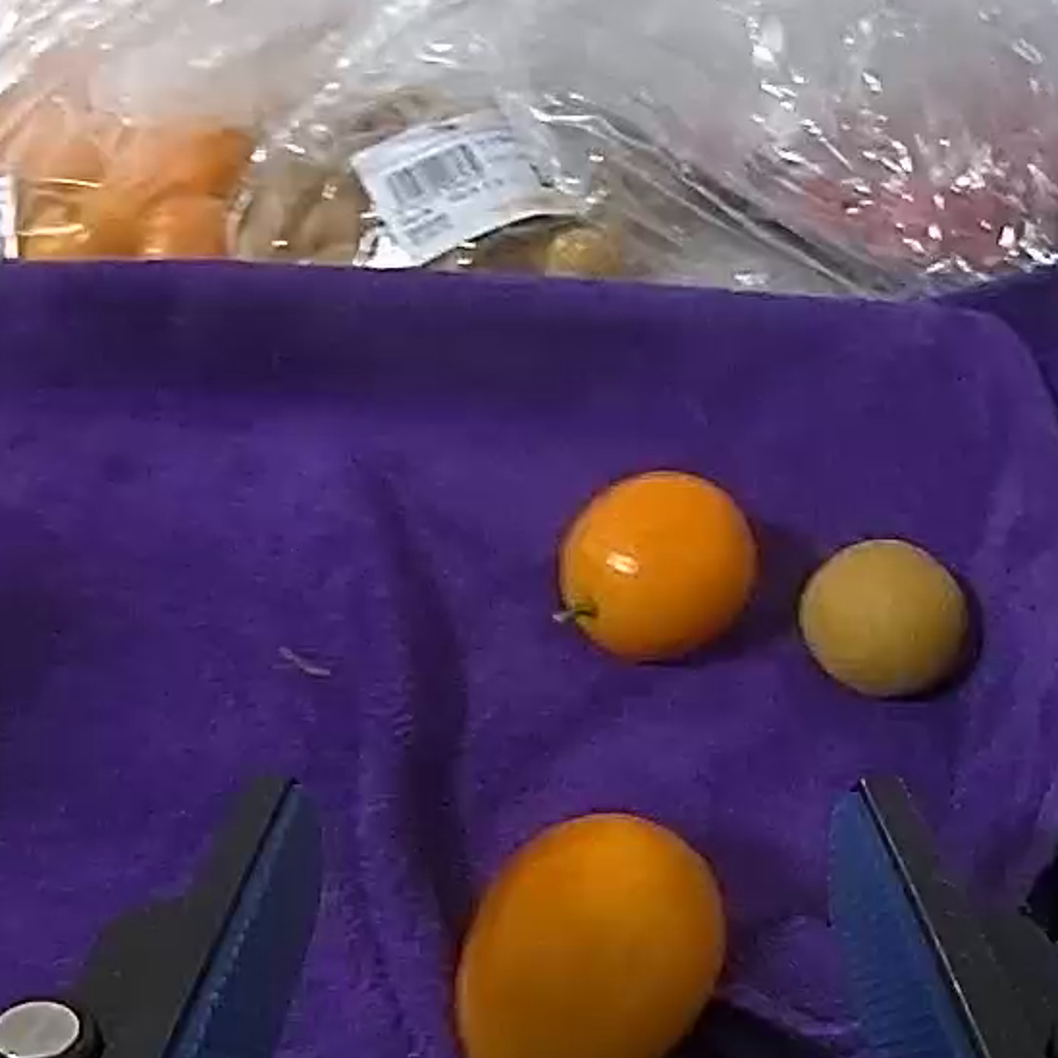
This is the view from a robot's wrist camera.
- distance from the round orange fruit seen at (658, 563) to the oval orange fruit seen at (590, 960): 7 cm.
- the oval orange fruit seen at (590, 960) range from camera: 13 cm.
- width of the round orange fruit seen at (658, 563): 3 cm.
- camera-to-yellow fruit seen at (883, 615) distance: 19 cm.
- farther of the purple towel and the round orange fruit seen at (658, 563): The purple towel.
